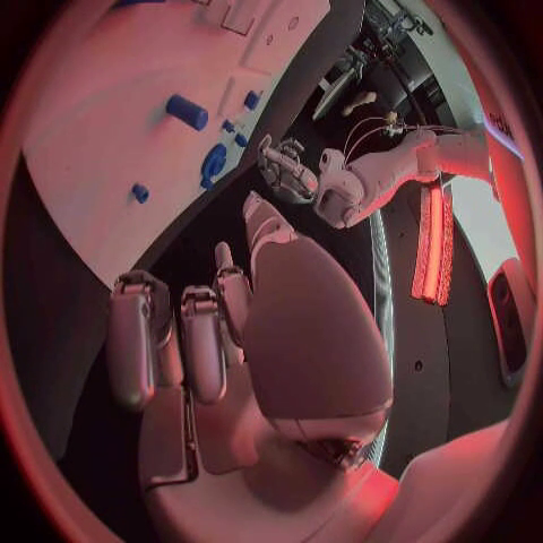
Q1. Looking at this photo, what's the depth of the spot at pixel [391, 260] in m? Roughly is fine.
A1. approx. 1.5 m

Q2. How far from the spot at pixel [378, 281] is the spot at pixel [379, 257] in m? Roughly is fine.
A2. approx. 0.3 m

Q3. What is the distance between the camera and the spot at pixel [186, 201] in m? Roughly is fine.
A3. approx. 0.3 m

Q4. Quick sanity check: the spot at pixel [378, 281] more than 1 m out from the camera?
A4. yes

Q5. If you stretched a string from the spot at pixel [225, 180] straight to the spot at pixel [186, 201], how long would it be in m? Roughly is fine.
A5. approx. 0.2 m

Q6. Let me know how far beyond the spot at pixel [225, 180] the spot at pixel [362, 269] sits along the viewing direction. Answer in m. Roughly is fine.
A6. approx. 1.1 m

Q7. Quick check: how far is the spot at pixel [167, 206] from the spot at pixel [391, 260] in m? Roughly is fine.
A7. approx. 2.1 m

Q8. Where along the depth axis is the spot at pixel [379, 257], counting from the camera in m? Roughly is fine.
A8. approx. 1.7 m

